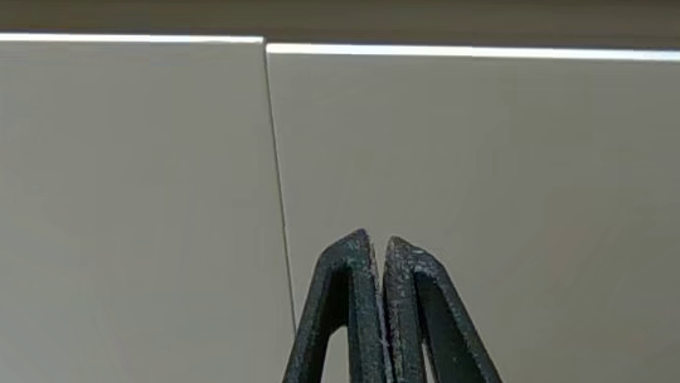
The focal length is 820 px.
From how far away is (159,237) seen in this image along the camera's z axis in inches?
13.06

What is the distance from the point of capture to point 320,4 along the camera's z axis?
10.94 inches

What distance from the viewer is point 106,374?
0.39m

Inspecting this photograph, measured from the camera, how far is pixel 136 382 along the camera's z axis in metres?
0.40

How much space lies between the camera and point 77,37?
0.926 feet

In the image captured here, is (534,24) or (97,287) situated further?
(97,287)

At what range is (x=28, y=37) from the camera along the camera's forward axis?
283 millimetres

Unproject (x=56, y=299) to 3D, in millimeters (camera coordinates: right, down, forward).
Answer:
(-128, 49, 361)

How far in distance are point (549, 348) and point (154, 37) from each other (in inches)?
8.08

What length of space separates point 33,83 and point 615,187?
20.9cm

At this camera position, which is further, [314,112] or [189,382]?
[189,382]

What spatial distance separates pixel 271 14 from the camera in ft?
0.92

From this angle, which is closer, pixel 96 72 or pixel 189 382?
pixel 96 72

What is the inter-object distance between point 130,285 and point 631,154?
8.18 inches

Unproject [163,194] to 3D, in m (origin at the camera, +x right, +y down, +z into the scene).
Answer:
(-0.069, 0.002, 0.317)

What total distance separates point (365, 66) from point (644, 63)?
8.8 cm

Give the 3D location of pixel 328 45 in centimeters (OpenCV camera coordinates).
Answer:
(-0.4, -4.7, 27.7)

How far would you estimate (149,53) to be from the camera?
11.10 inches

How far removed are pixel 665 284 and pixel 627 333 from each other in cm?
3.0

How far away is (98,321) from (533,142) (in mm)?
209

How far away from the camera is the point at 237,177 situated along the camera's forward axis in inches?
12.14
